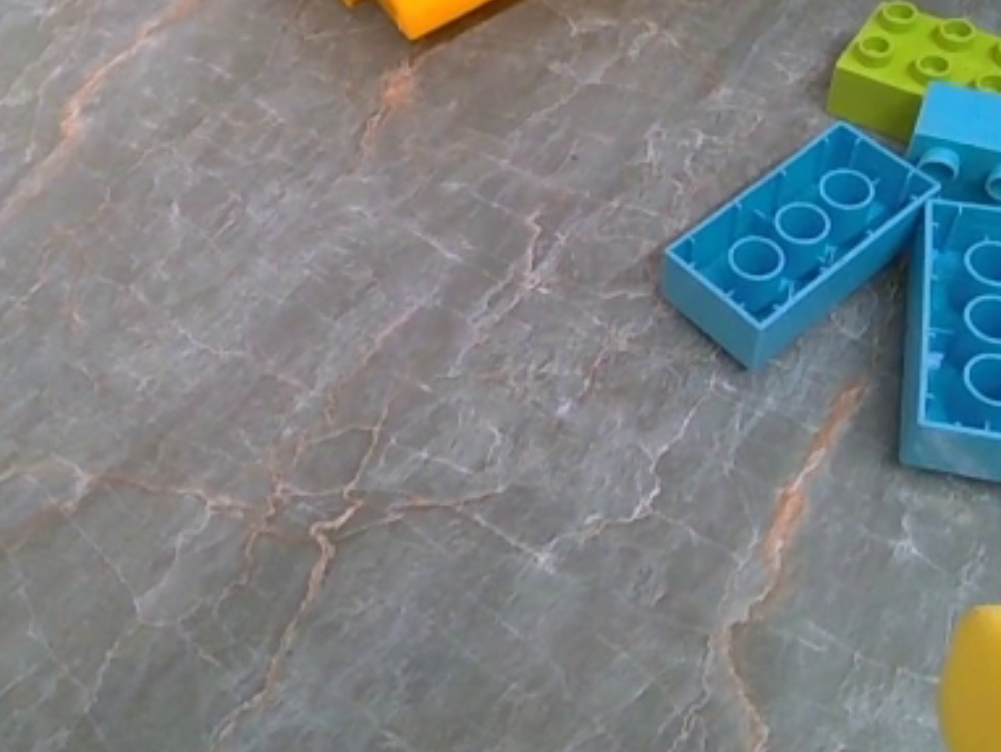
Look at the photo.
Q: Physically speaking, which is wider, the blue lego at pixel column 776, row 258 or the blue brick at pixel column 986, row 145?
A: the blue lego
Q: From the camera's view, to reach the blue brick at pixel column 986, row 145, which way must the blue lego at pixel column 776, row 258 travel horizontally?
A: right
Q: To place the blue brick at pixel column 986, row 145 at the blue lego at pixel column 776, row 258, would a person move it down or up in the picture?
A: down
